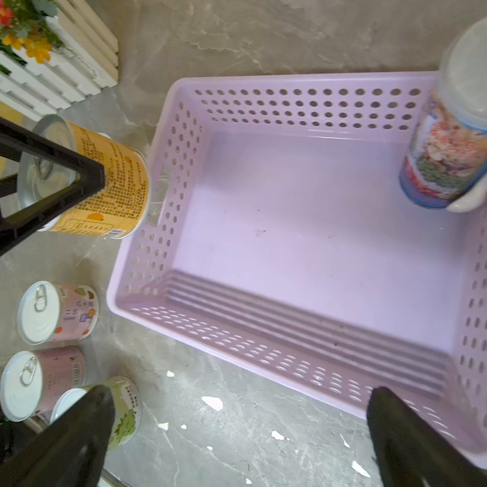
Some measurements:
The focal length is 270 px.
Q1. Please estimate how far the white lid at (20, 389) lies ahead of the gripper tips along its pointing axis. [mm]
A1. The white lid at (20, 389): 161 mm.

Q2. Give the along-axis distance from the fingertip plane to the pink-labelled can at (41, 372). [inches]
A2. Something like 6.5 in.

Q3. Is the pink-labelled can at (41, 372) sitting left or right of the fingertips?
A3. Hmm, left.

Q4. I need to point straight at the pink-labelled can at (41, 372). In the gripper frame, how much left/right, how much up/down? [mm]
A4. It's 233 mm to the left and 187 mm down in the gripper's frame.

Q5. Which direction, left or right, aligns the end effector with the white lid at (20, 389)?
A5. My answer: left.

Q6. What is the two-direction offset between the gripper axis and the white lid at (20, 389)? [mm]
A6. Aligning the claw with the white lid at (20, 389) in the gripper frame takes 264 mm to the left and 210 mm down.

